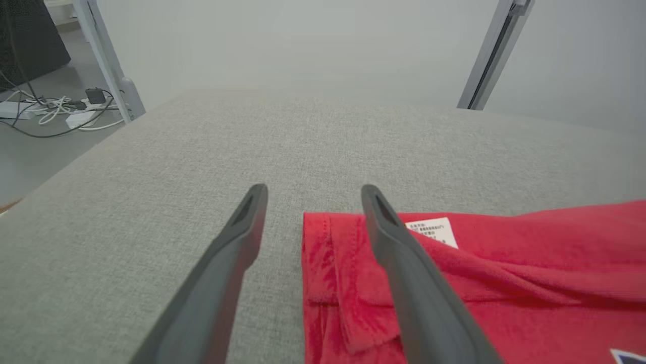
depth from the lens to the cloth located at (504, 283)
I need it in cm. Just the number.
13.1

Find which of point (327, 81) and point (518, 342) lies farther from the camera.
point (327, 81)

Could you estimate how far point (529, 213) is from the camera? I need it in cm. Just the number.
19.5

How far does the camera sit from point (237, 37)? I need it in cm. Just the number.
63.5

